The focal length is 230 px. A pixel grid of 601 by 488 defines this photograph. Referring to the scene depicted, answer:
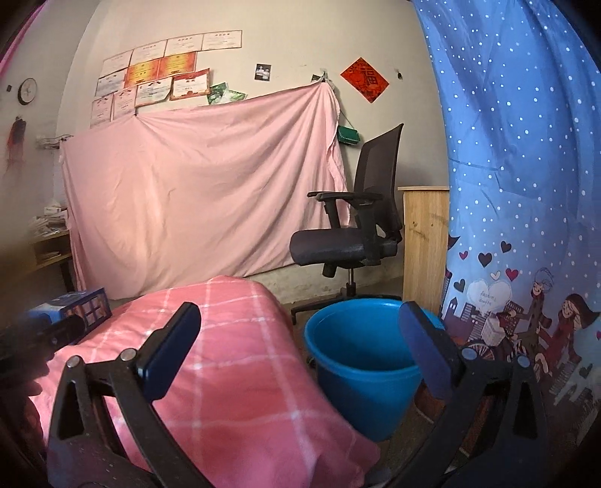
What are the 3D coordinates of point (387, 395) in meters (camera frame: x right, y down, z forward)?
(0.140, 0.240, 0.276)

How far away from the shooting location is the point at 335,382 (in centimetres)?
30.9

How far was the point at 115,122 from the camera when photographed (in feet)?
3.37

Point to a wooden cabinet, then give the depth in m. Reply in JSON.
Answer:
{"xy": [424, 244], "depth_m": 0.746}

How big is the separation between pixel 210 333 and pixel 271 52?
173.9 centimetres

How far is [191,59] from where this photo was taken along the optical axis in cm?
110.7

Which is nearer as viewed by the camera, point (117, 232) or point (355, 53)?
point (117, 232)

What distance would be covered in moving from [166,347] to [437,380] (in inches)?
4.07

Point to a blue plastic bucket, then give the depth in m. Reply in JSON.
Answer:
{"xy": [360, 360], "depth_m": 0.512}

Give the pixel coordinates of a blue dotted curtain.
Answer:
(518, 187)

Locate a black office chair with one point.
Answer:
(353,225)

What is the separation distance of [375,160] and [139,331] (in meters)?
1.12

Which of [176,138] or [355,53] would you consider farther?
[355,53]

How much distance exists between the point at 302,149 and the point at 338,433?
1406mm

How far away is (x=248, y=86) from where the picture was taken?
1.25 m

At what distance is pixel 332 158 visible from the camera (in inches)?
53.80

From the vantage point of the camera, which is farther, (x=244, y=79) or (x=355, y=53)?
(x=355, y=53)

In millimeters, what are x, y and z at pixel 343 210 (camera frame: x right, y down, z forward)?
(289, -179, 1398)

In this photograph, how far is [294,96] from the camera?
130.0 centimetres

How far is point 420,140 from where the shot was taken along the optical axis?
5.312 feet

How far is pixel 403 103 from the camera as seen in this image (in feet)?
5.05
